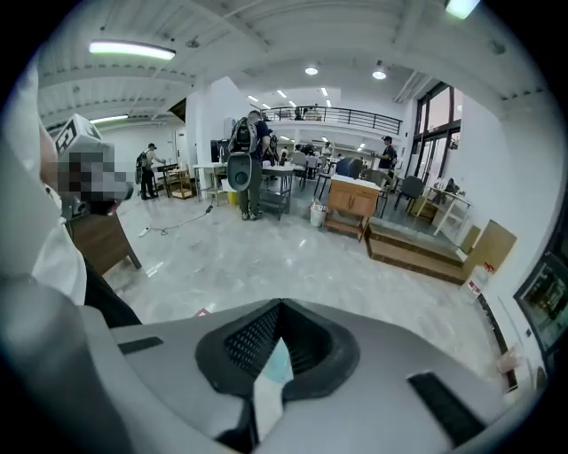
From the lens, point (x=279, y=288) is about 3.4 feet away.
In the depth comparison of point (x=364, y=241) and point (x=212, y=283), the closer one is point (x=212, y=283).
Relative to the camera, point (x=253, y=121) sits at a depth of 4.4 feet.
